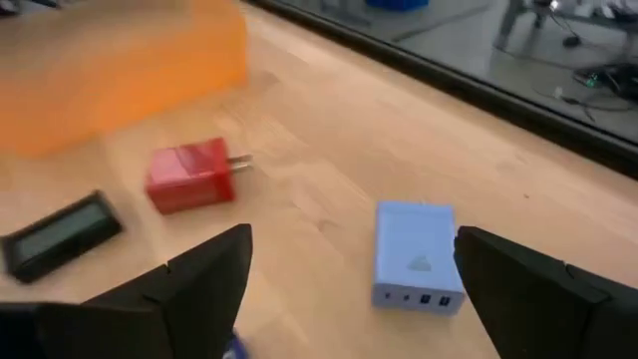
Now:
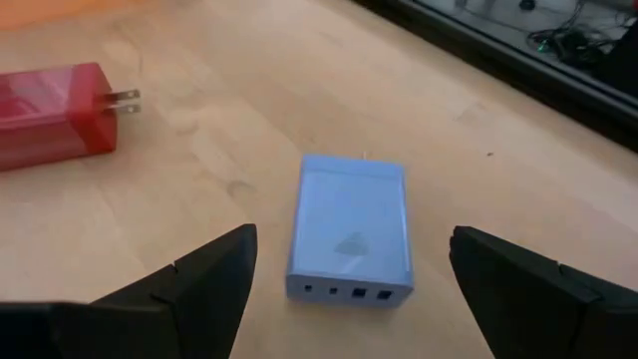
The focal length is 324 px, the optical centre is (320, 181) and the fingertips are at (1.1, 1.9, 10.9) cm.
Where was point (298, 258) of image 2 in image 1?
[380, 273]
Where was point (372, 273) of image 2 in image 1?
[435, 283]
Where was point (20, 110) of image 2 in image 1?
[183, 172]
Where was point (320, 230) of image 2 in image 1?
[395, 254]
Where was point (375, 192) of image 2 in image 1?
[434, 226]
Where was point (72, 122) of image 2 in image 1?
[213, 179]
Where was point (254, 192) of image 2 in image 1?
[340, 230]
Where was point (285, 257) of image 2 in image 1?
[369, 273]
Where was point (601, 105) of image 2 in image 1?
[627, 151]
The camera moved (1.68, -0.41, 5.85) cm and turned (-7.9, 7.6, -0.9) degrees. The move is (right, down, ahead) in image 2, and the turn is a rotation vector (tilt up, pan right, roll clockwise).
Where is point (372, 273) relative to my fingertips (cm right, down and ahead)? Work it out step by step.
In image 1: (435, 283)
Lens distortion: small
Corrected for the turn = (435, 283) rotated by (7.9, -7.6, 0.9) degrees = (384, 234)
Disparity in y = 234 - 273 = -39 px
Pixels from centre = 234 - 181 = 53 px
Depth = (focal length * move down - pixels from centre * move ahead) / disparity = (324 * (-0.41) - 53 * 5.85) / (-39) = (-132.84 - 310.05) / (-39) = -442.89 / (-39) = 11.4 cm
Right of the camera = (x - centre x) * depth / focal length = (372 - 320) * 11.4 / 324 = 1.8 cm
Down from the camera = (y - centre y) * depth / focal length = (273 - 181) * 11.4 / 324 = 3.2 cm
From the fingertips = (right, down, depth) - fingertips = (1.8, 3.2, 11.4) - (1.1, 1.9, 10.9) = (0.7, 1.3, 0.5) cm
Would the fingertips close on that exact spot? maybe
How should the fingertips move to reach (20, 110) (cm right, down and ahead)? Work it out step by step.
In image 1: (183, 172)
Lens distortion: small
Corrected for the turn = (183, 172) rotated by (7.9, -7.6, 0.9) degrees = (127, 122)
Disparity in x = 127 - 20 = 107 px
Pixels from centre = 127 - 320 = -193 px
Depth = (focal length * move right - pixels from centre * move ahead) / disparity = (324 * 1.68 - (-193) * 5.85) / 107 = (544.32 - (-1129.05)) / 107 = 1673.37 / 107 = 15.6 cm
Right of the camera ≈ -14.6 cm
Down from the camera ≈ -3.5 cm
From the fingertips = (right, down, depth) - fingertips = (-14.6, -3.5, 15.6) - (1.1, 1.9, 10.9) = (-15.7, -5.4, 4.7) cm
Would the fingertips close on that exact spot? no
